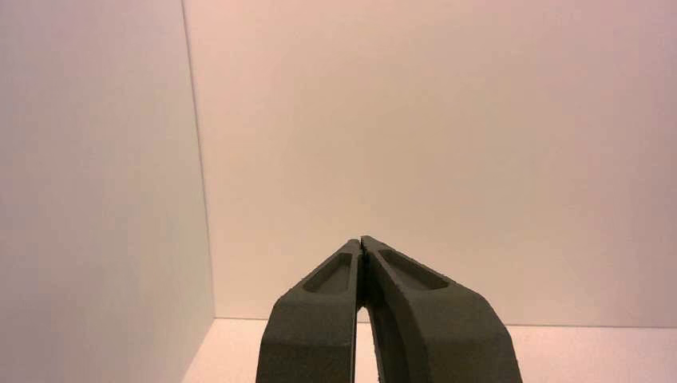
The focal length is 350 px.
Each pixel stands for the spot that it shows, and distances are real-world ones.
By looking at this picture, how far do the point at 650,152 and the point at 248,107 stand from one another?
1.721 feet

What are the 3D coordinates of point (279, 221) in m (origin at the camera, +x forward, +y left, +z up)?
(0.492, 0.082, -0.042)

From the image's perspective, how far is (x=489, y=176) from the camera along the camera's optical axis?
0.460 metres

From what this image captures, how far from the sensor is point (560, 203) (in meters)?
0.471

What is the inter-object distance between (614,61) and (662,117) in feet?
0.336

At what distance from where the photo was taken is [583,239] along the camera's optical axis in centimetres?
48.6

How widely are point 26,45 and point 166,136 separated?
166 millimetres

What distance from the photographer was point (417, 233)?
48.9 cm

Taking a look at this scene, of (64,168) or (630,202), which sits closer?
(64,168)

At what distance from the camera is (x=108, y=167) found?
1.075 feet

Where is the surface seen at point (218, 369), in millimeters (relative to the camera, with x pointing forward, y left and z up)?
(453, 157, -235)

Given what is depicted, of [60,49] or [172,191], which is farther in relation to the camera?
[172,191]

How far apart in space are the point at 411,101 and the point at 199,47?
27.1 cm

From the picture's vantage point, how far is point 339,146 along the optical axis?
0.452 m

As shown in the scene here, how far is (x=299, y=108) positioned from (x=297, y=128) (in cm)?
2.7

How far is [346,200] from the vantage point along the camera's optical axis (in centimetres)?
47.7

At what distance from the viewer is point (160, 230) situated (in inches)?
15.92

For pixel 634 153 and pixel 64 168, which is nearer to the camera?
pixel 64 168

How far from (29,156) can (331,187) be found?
1.019 feet

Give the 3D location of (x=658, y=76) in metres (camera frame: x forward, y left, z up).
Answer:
(0.416, -0.389, 0.140)

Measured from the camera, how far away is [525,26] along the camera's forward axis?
0.399m
